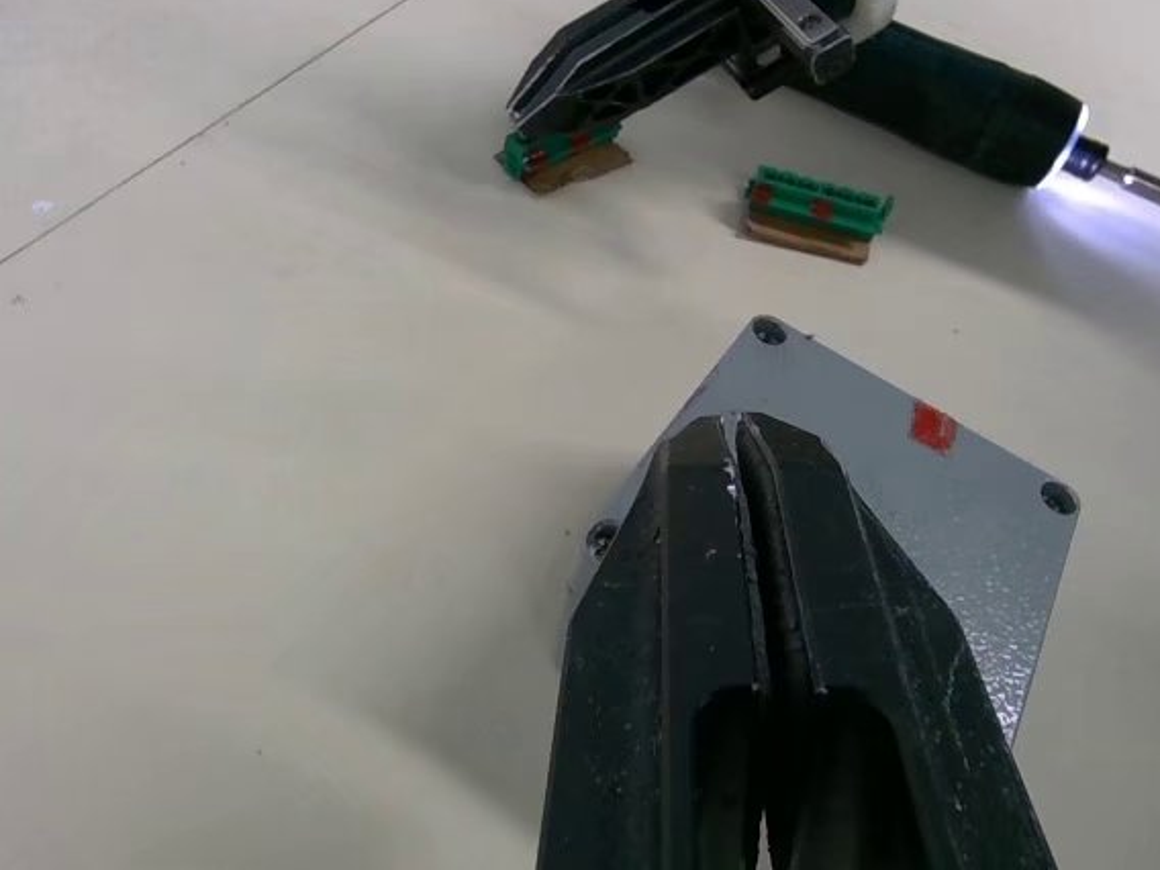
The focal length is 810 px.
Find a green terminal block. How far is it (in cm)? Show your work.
Location: (779, 195)
Endpoints: (749, 187), (886, 221)
Size in pixels = √((886 - 749)² + (221 - 187)²) = 141 px
Real size ≈ 4.7 cm
Distance = focal length · real size / size in pixels = 810 · 4.7 / 141 = 27.0 cm
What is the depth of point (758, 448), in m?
0.08
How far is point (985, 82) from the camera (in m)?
0.30
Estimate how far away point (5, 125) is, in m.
0.25
